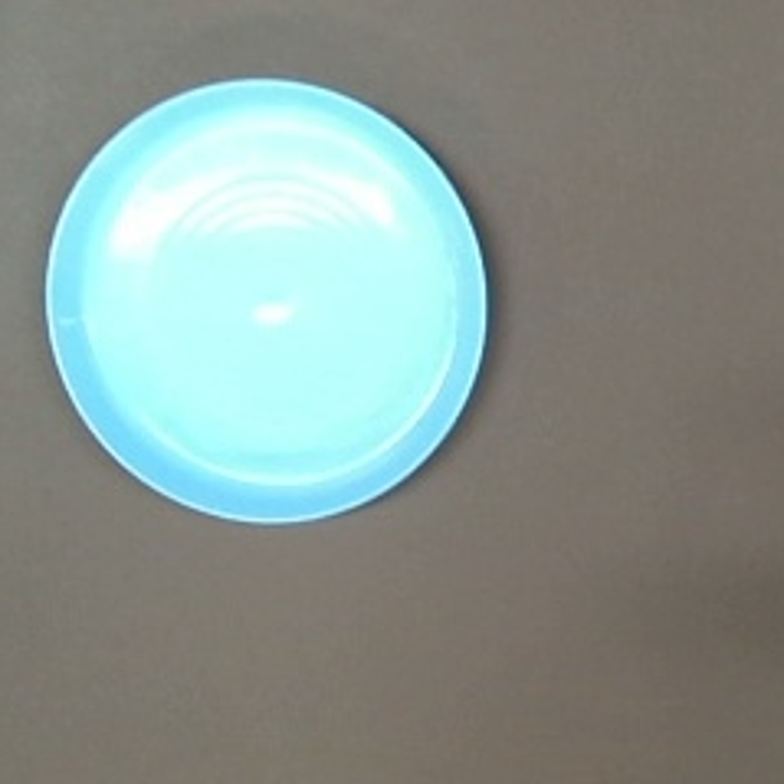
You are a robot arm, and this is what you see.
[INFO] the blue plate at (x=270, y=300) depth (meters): 0.55
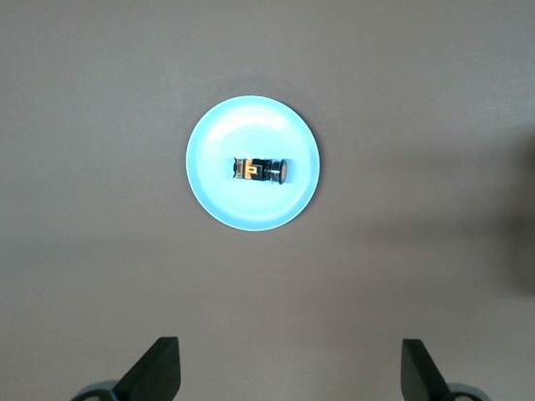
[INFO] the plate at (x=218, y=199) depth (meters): 0.55
